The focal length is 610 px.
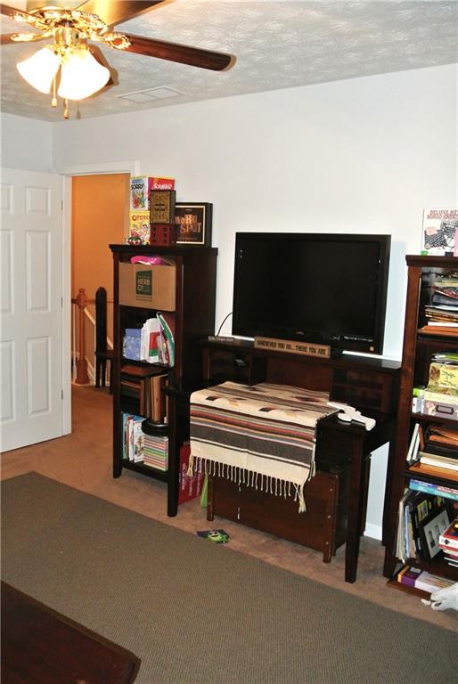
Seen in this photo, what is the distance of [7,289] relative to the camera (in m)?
4.38

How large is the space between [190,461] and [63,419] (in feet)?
6.27

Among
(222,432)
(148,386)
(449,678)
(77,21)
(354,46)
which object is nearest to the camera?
(77,21)

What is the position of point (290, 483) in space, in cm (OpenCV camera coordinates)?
(30, 70, 303)

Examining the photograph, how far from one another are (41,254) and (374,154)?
104 inches

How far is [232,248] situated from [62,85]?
195cm

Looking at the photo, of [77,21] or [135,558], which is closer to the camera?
[77,21]

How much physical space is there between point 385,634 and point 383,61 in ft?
8.42

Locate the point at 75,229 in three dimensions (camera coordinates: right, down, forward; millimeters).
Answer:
(-1772, -1300, 7004)

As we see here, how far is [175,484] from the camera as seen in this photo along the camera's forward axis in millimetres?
3553

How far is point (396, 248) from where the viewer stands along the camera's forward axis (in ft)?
10.3

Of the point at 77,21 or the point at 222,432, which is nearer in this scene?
the point at 77,21

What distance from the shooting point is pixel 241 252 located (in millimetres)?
3582

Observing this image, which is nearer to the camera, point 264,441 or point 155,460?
point 264,441

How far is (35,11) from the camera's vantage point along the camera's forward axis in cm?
179

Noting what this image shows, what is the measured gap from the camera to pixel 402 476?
2.84 m

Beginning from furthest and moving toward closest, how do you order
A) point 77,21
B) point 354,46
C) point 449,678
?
point 354,46
point 449,678
point 77,21

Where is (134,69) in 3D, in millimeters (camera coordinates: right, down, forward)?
(-493, -1418, 3154)

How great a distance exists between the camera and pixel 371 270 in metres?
3.11

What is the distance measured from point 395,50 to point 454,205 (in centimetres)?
77

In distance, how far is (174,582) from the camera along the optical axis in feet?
9.41

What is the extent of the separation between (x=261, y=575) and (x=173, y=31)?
2527 millimetres

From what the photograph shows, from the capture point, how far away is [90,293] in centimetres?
691
